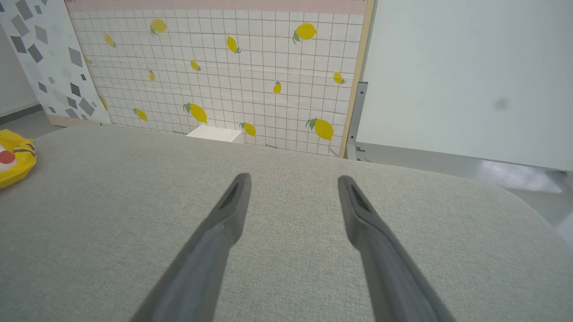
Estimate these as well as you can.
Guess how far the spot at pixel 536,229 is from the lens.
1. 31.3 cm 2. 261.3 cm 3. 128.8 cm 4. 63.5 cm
1.
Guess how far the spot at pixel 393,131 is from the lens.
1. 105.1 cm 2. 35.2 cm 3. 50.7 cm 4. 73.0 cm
1.
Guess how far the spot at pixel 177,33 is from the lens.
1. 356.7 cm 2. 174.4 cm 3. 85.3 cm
3.
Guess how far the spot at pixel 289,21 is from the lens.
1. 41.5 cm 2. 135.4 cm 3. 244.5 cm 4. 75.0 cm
4.
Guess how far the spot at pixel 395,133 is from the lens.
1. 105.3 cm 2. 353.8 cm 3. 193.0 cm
1.
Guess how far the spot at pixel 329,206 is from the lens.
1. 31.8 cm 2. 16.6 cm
1.
